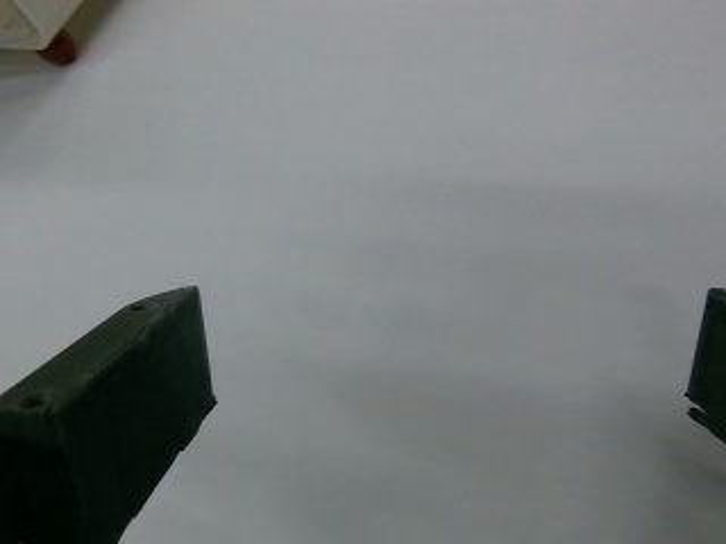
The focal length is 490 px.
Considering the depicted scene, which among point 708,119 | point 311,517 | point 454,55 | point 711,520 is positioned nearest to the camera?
point 711,520

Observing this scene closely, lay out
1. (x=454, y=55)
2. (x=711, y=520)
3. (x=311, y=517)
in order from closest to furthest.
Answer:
(x=711, y=520), (x=311, y=517), (x=454, y=55)

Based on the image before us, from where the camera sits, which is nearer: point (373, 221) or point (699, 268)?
point (699, 268)

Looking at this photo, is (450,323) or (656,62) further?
(656,62)

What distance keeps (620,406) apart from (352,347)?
68 mm

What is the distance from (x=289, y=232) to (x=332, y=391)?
56 mm

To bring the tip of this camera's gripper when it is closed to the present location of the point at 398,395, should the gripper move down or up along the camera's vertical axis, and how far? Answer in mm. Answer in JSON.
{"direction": "down", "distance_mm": 25}

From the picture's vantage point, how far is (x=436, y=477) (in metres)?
0.11

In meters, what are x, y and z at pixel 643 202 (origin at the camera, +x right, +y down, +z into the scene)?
(0.080, -0.020, 0.134)

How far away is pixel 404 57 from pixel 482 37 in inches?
1.20

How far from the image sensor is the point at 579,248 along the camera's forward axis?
5.22 inches

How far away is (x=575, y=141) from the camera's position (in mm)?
151

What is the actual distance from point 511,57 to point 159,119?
0.14 meters

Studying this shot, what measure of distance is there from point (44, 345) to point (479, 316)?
0.13 meters

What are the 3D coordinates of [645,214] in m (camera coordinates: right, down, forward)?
(0.080, -0.016, 0.133)

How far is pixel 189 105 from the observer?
21.0cm

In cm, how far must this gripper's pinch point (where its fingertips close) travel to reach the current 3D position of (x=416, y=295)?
2.7

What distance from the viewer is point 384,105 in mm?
179

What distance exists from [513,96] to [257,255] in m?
0.10

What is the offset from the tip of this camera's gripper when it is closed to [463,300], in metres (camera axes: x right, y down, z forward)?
(0.009, 0.001, 0.023)

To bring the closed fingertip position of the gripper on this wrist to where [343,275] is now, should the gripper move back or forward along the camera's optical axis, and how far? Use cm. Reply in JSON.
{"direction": "forward", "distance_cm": 3.7}

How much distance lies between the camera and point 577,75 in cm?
16.3

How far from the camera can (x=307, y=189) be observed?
0.17 meters

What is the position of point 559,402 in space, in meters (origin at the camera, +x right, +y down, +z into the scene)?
(0.047, 0.031, 0.114)

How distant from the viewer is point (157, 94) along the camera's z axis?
22.0 cm

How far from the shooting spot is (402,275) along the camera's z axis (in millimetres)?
143

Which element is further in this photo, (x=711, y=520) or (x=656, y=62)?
(x=656, y=62)
